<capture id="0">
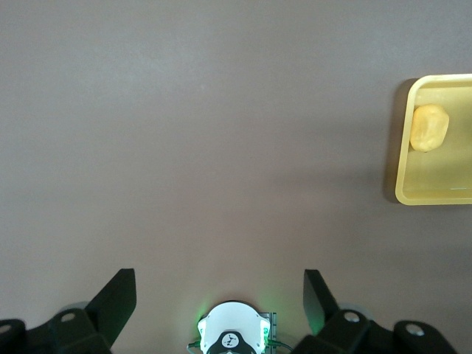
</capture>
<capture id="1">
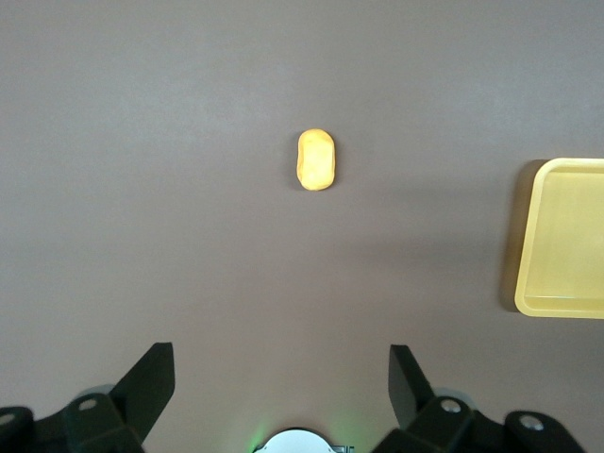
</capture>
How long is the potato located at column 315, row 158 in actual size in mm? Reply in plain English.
About 92 millimeters.
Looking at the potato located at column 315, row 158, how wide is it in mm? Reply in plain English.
I'd estimate 56 millimeters.
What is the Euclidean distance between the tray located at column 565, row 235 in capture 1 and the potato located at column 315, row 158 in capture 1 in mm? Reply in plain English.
About 427 millimeters apart.
